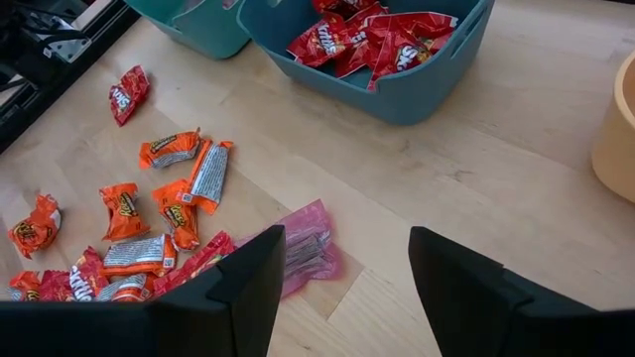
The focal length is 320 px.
### If this image were split down the middle into two tiles, which tile would lack the red sweet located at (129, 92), right or left?
right

### To get the red sweet centred in the shot as soon as possible, should the camera turn left or right?
left

### If this photo were cropped to just its right half, would most of the orange candy located at (177, 213) survive the crop?
no

### Suppose a gust pushed the orange candy located at (177, 213) rightward in the camera's view. Would that bring it nearer to the packet located at (34, 232) side to side?
no

